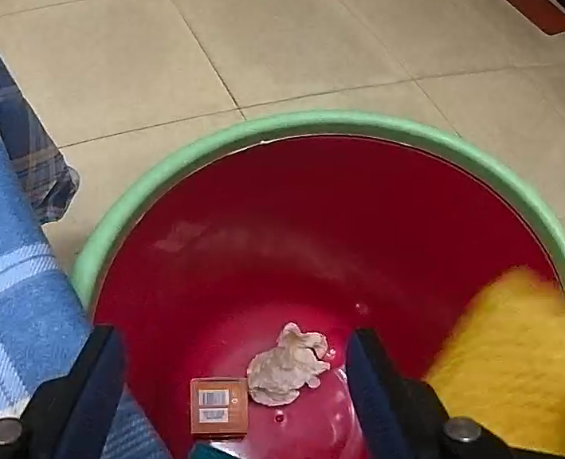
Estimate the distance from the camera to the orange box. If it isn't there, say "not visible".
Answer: Roughly 34.9 centimetres.
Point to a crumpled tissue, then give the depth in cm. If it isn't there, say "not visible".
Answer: (285, 366), 39.4 centimetres
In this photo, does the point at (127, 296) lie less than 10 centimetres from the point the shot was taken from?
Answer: Nope.
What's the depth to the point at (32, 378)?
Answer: Roughly 12.6 centimetres.
